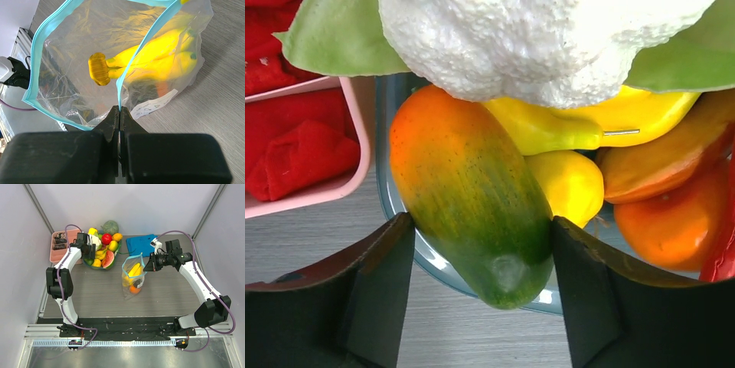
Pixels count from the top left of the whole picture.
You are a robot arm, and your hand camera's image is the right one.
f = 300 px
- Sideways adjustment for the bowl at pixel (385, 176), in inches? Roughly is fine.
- left: 2 in
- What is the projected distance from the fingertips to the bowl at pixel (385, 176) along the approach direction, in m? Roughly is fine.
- 0.03 m
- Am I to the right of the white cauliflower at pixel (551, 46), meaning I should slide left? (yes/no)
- no
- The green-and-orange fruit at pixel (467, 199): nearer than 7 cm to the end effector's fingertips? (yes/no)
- yes
